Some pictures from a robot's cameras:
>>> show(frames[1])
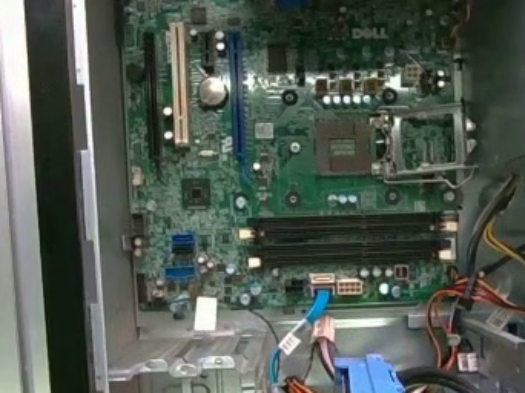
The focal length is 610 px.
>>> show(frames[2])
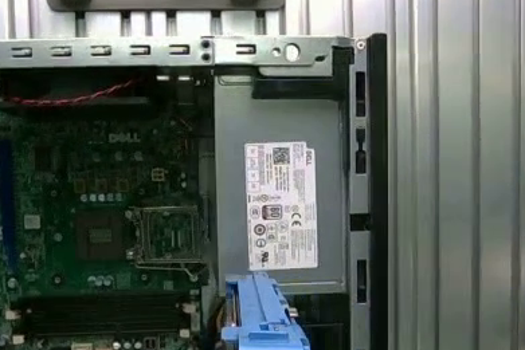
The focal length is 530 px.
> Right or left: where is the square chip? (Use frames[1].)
Right
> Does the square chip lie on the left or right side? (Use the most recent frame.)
Left
